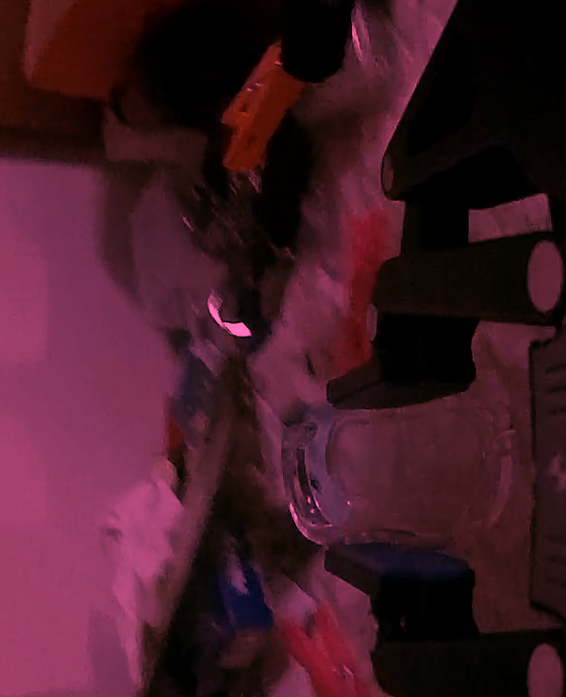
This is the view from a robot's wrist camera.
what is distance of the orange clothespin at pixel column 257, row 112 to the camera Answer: 211 mm
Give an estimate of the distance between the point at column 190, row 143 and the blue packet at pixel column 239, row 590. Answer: 221 mm
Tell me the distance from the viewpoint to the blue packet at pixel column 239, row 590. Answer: 246 mm
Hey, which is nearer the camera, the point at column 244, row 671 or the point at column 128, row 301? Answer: The point at column 244, row 671
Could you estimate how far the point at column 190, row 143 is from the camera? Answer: 339 mm
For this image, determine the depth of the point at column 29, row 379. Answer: 379 mm
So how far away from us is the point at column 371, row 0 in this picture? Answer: 260 mm
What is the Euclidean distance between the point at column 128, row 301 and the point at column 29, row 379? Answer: 80 mm
